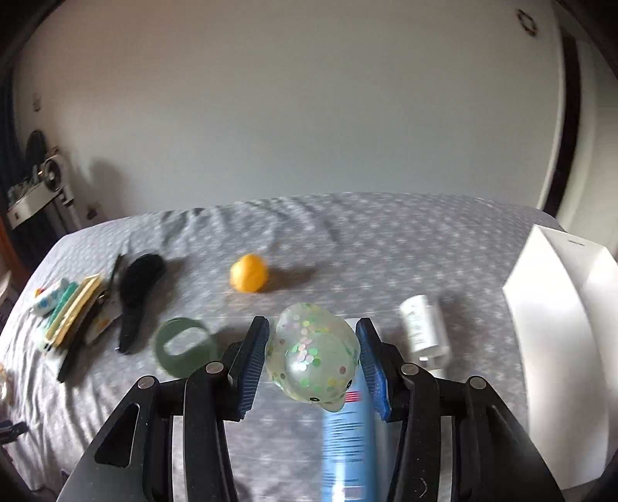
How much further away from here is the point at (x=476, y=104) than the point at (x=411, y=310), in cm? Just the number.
39.4
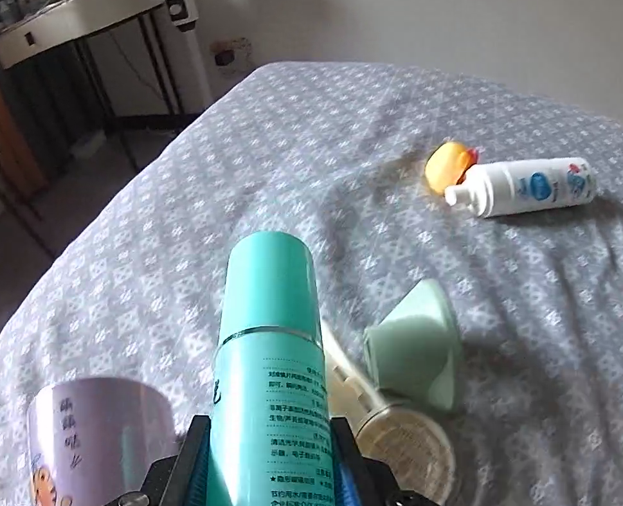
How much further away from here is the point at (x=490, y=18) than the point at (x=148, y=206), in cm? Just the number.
48.2
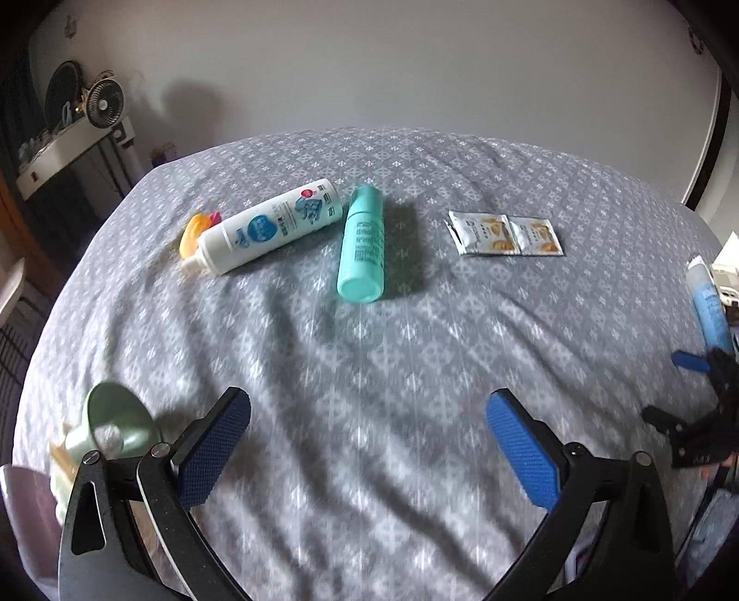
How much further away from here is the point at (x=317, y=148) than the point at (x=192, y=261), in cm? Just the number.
12.3
